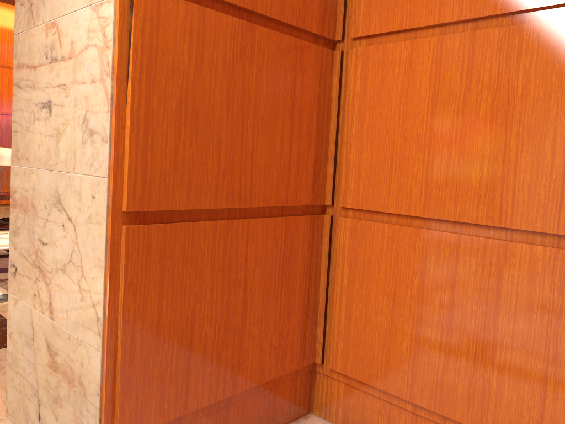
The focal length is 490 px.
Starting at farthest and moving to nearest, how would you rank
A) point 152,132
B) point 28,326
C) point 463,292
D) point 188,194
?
1. point 28,326
2. point 463,292
3. point 188,194
4. point 152,132

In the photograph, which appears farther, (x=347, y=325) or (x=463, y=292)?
(x=347, y=325)

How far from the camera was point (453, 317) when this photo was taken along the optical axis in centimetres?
197

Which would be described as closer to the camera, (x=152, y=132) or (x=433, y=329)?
(x=152, y=132)

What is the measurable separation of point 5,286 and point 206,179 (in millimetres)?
3612

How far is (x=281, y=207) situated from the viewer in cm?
223

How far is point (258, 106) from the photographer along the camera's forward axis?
6.70 feet

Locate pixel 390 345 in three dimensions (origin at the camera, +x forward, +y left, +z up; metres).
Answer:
(2.17, -0.48, -0.68)

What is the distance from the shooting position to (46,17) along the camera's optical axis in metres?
1.98

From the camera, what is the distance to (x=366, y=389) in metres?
2.28

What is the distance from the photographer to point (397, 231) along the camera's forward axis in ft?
7.03

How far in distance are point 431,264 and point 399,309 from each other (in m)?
0.26

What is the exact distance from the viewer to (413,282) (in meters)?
2.09

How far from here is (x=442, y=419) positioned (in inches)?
79.7

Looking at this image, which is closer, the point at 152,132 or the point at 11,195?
the point at 152,132

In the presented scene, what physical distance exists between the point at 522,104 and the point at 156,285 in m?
1.48

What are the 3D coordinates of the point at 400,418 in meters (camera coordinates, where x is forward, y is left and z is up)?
(2.17, -0.52, -1.01)

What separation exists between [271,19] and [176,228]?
3.22 feet

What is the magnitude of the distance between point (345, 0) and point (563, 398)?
191 centimetres

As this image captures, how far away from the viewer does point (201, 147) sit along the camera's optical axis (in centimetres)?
185

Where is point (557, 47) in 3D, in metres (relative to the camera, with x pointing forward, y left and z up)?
(1.71, -0.96, 0.51)

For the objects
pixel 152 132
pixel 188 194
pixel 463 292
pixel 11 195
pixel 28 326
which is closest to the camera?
pixel 152 132

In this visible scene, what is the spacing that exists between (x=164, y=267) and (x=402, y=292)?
1.03m
